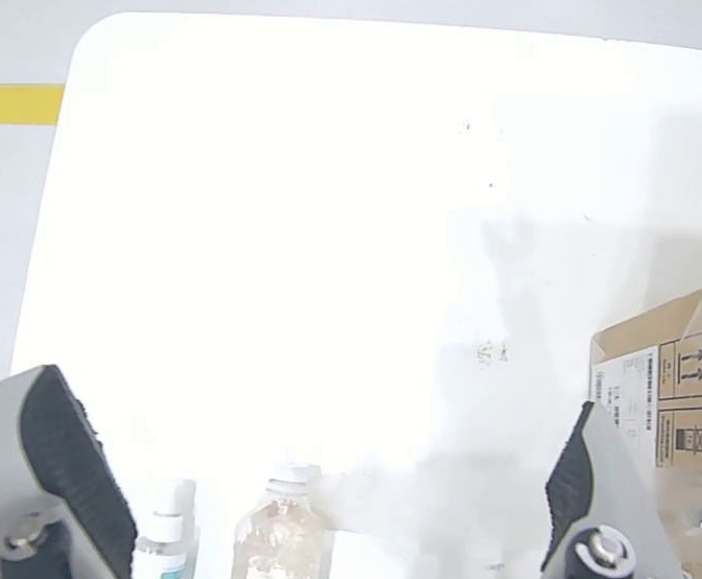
Check whether the tabletop at x=305, y=192 lies at a greater depth than the smaller bottle at x=167, y=578. (Y/N)
Y
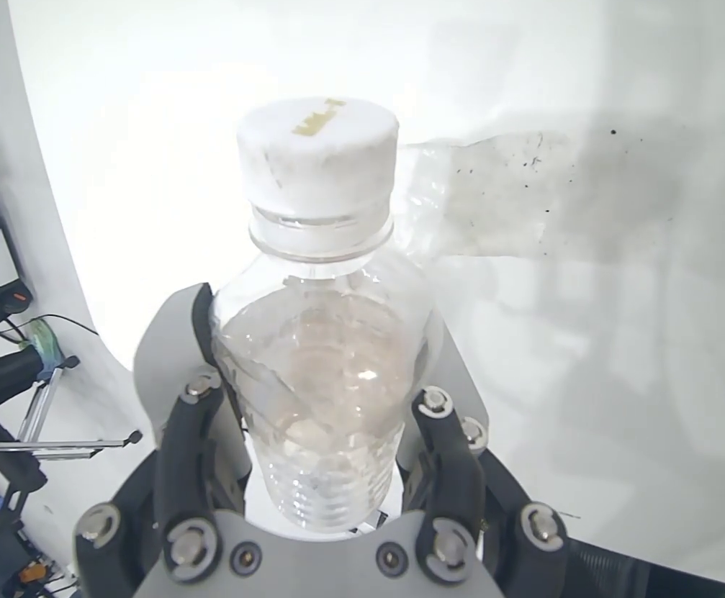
Check whether point x=460, y=67 lies at a greater depth than point x=507, y=589. (Y/N)
Y
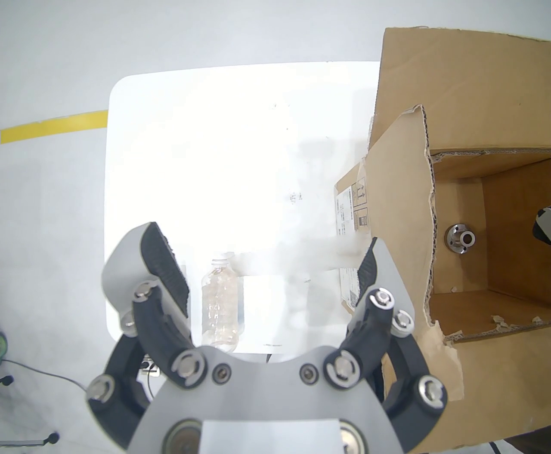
Check whether point x=387, y=25 lies at a greater depth than the round metal flange at x=461, y=238. (Y/N)
Y
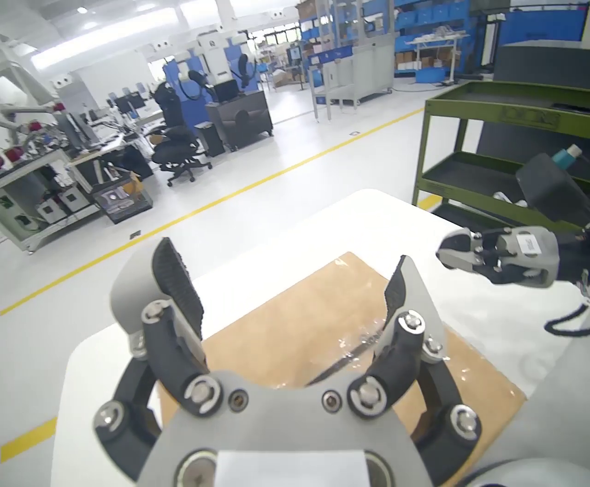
Check whether the green shelf cart at x=492, y=113 lies at a greater depth than point x=240, y=246. (Y/N)
N
